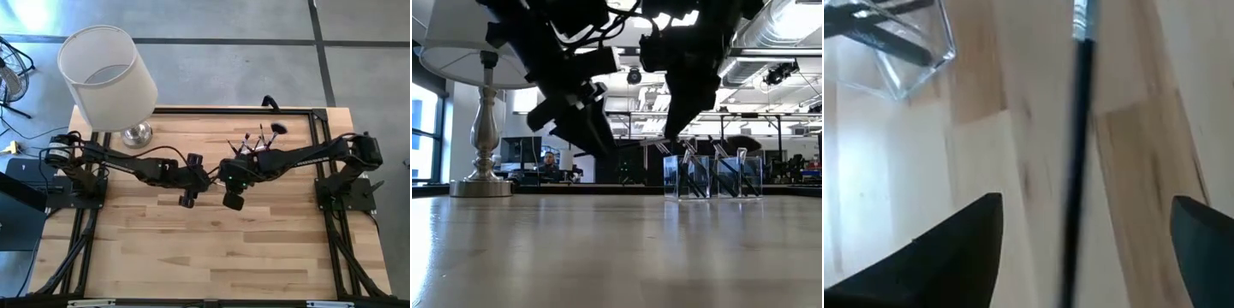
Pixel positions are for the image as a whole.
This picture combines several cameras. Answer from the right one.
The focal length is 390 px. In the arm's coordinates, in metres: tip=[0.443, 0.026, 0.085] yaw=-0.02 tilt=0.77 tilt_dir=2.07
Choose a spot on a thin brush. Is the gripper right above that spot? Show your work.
Thin brush: pixel (1075, 119)
Where the gripper would land: (1152, 234)
Error right in the image ≈ -0.033 m
Error up in the image ≈ 0.057 m
Image right, in the arm's axes = (cos(yaw), sin(yaw)) = (cos(-0.02), sin(-0.02)) = (1.000, -0.020)
Image up, in the arm's axes = (-sin(yaw), cos(yaw)) = (0.020, 1.000)
Move = error right · image right + error up · image up = -0.033 · (1.000, -0.020) + 0.057 · (0.020, 1.000) = (-0.032, 0.058) m
Goal = tip + move = (0.443, 0.026) + (-0.032, 0.058) = (0.411, 0.084) m
Length of the move = √((-0.032)² + 0.058²) = 0.066 m
Lined up (within 0.02 m)? 0.066 ≥ 0.02, so no
